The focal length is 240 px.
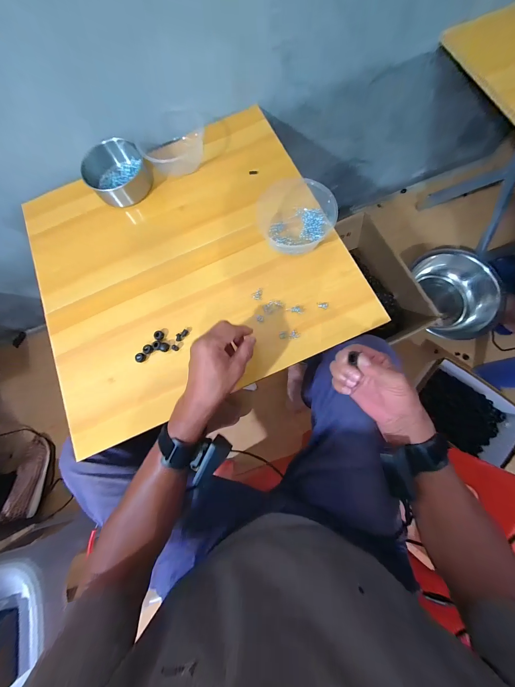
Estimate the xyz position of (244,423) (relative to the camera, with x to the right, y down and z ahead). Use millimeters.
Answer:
(-44, 277, 841)

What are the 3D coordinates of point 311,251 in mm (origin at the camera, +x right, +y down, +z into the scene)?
(100, -172, 453)

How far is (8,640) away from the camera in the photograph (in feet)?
1.569

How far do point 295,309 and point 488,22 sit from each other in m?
0.766

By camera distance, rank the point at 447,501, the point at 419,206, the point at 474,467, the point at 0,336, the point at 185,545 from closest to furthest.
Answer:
the point at 447,501, the point at 185,545, the point at 474,467, the point at 419,206, the point at 0,336

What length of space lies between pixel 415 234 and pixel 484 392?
2.216ft

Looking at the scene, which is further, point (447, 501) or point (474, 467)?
point (474, 467)

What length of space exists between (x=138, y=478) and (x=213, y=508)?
0.178m

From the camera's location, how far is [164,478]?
30.8 centimetres

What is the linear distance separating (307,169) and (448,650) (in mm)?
1022

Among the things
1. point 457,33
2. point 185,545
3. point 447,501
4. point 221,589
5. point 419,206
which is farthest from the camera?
point 419,206

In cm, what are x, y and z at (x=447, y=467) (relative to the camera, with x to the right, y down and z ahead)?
(24.6, 16.1, 31.5)

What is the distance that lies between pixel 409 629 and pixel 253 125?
80.2cm

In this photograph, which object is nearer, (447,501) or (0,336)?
(447,501)

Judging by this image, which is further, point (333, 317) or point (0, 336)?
point (0, 336)

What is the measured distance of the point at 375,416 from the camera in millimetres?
348

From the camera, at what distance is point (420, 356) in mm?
876

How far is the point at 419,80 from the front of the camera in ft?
2.009

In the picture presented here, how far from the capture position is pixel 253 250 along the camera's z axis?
1.503 feet

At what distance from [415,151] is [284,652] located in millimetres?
1239

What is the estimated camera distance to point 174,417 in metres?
0.326

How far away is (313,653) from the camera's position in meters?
0.192

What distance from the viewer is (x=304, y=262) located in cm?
45.2
